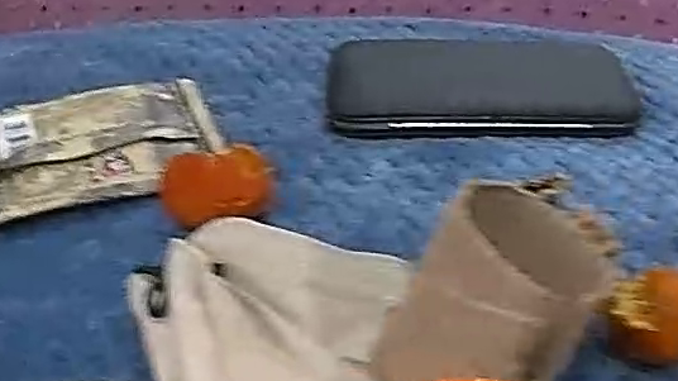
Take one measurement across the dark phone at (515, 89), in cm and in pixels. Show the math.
Physical size ~ 15.6 cm
Edges: (326, 89), (638, 89)
Size in pixels = 638 - 326 = 312 px
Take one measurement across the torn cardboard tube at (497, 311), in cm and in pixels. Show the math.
Physical size ~ 4.3 cm
Edges: (417, 269), (574, 351)
Size in pixels = sqrt((574 - 417)**2 + (351 - 269)**2) = 177 px
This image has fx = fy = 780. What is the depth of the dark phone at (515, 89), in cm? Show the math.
Distance from the camera = focal length * physical size / size in pixels = 780 * 15.6 / 312 = 39.0 cm
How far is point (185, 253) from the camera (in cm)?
22.3
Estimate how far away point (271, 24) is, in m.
0.452
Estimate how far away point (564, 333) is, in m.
0.175
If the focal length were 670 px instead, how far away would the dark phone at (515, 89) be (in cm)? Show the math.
Distance from the camera = focal length * physical size / size in pixels = 670 * 15.6 / 312 = 33.5 cm
